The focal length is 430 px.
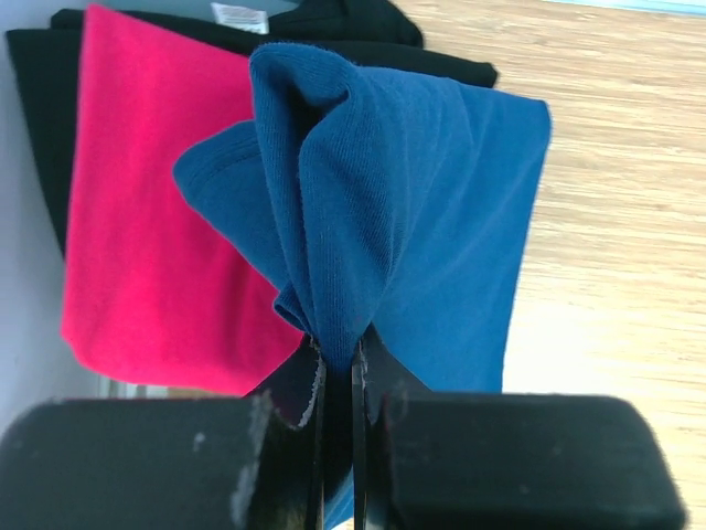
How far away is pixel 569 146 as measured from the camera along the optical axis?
342 mm

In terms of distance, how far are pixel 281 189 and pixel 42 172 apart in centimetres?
23.7

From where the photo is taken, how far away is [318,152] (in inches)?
4.27

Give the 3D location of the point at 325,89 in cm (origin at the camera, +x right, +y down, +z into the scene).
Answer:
(-0.7, -4.6, 11.1)

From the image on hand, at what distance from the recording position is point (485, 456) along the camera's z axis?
31mm

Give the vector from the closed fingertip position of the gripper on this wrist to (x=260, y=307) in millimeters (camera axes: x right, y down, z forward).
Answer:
(-55, 7, 122)

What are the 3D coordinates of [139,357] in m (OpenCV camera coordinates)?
(-0.127, 0.053, 0.255)

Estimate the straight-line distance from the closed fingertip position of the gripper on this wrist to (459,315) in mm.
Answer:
102

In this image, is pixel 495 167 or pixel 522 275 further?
pixel 522 275

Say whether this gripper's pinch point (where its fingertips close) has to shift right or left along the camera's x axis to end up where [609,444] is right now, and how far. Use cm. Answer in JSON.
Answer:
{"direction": "right", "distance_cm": 2.2}

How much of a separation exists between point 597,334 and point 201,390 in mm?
309

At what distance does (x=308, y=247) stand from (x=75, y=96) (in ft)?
0.791

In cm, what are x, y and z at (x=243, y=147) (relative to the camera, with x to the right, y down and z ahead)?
(-4.1, -4.4, 15.9)

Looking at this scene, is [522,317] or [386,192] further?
[522,317]

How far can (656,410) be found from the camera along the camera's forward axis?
35.8 centimetres

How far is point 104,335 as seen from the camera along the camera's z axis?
0.246m

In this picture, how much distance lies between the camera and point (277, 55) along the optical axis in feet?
0.347

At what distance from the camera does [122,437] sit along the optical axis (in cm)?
3.2

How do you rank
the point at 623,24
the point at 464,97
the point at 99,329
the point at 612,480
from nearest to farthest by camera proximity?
the point at 612,480, the point at 464,97, the point at 99,329, the point at 623,24

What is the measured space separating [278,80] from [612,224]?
329mm

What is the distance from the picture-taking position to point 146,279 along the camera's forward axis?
250 millimetres

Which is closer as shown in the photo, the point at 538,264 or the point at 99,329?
the point at 99,329

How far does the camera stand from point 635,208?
1.135 feet

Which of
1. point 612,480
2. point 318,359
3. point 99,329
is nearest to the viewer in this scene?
point 612,480

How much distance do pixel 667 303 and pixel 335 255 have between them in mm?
358

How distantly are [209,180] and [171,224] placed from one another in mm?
106

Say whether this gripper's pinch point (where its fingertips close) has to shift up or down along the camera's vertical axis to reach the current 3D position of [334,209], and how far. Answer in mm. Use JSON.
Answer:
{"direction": "up", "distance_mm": 33}
